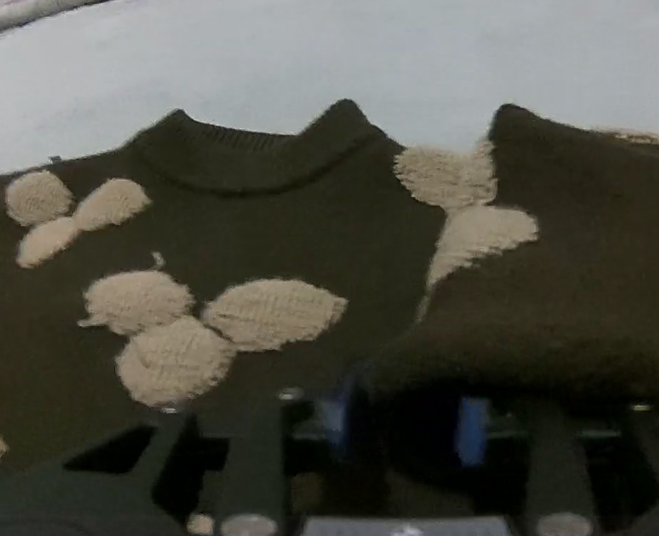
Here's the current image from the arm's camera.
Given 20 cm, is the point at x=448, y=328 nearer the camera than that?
Yes.
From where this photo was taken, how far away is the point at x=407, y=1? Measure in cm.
Around 59.5 cm.
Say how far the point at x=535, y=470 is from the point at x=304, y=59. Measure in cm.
Around 44.2 cm.
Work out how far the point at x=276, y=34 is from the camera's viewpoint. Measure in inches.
Around 21.2 in.
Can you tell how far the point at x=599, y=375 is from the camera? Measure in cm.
Around 9.4 cm.
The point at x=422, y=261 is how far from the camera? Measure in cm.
Around 20.7 cm.
